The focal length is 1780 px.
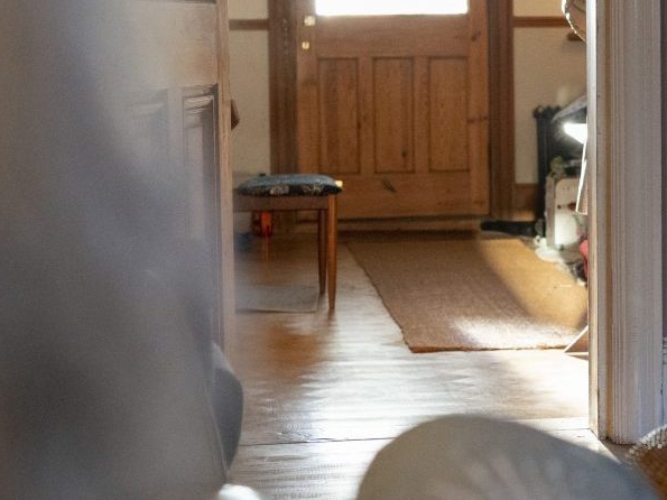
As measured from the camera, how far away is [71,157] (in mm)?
463

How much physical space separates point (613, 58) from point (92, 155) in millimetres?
3613

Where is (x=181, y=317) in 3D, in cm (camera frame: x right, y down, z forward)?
(-4, 2, 52)

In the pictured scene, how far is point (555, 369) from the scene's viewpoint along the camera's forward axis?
4.86 m

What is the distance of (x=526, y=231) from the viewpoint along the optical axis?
26.2ft

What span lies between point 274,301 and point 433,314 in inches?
24.6

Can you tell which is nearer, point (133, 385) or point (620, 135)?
point (133, 385)

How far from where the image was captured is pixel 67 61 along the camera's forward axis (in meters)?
0.47

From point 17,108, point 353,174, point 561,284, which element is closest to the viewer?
point 17,108

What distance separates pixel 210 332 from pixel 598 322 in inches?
97.2

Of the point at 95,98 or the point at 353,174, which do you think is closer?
the point at 95,98

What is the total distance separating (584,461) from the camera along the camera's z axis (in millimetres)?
814

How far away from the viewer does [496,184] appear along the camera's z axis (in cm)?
839

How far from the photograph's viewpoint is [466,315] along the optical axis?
230 inches

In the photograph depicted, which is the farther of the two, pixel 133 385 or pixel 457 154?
pixel 457 154

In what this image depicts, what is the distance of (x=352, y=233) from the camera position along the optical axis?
8.31 metres

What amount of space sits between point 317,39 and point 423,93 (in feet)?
1.80

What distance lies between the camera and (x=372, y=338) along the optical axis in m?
5.46

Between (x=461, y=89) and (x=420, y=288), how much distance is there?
2.09m

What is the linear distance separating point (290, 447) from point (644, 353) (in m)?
0.82

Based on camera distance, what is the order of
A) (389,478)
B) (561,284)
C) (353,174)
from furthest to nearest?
1. (353,174)
2. (561,284)
3. (389,478)

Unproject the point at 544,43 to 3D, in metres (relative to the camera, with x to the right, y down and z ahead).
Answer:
(0.98, -0.97, 8.31)

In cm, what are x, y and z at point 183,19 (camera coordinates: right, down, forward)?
(-26, -41, 322)
